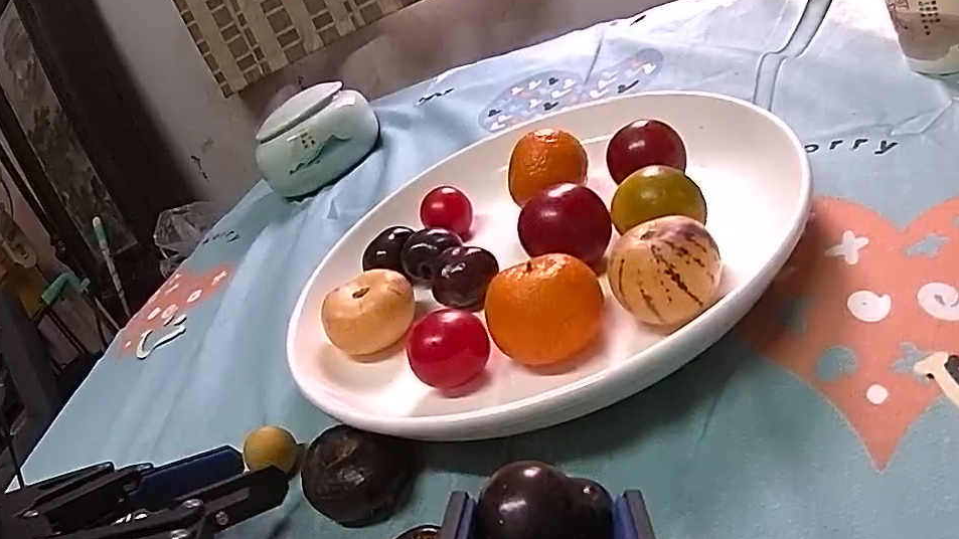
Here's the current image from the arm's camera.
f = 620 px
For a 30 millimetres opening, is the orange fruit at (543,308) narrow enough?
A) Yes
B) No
B) No
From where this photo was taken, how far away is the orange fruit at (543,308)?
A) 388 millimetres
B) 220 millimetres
B) 220 millimetres
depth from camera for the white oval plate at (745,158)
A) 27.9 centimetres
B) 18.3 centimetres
A) 27.9 centimetres
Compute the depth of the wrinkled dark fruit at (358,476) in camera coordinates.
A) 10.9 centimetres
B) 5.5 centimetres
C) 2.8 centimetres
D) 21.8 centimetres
D) 21.8 centimetres
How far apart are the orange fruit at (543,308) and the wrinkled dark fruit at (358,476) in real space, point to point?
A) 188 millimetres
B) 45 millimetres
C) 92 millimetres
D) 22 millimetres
C) 92 millimetres
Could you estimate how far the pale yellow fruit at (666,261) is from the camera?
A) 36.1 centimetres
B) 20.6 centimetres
B) 20.6 centimetres
